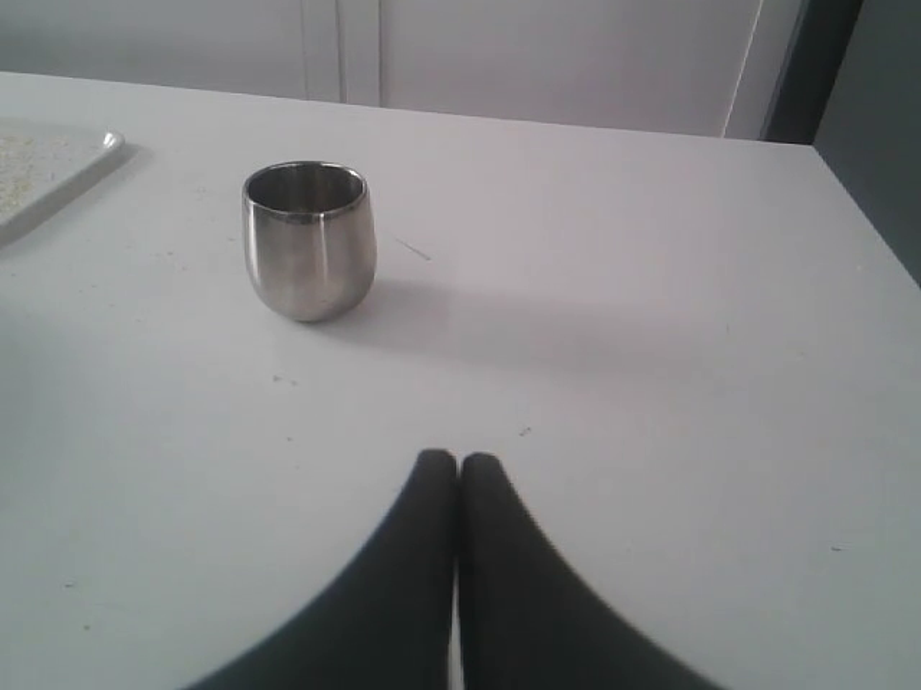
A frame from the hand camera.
Q1. Estimate how far from the lens the tray is. Measure in centimeters.
A1. 55.9 centimetres

Q2. Can you estimate how wide the small steel cup actually is in centimeters?
A2. 7.1 centimetres

Q3. Estimate the distance from the camera to the small steel cup. Measure in centimeters.
A3. 36.9 centimetres

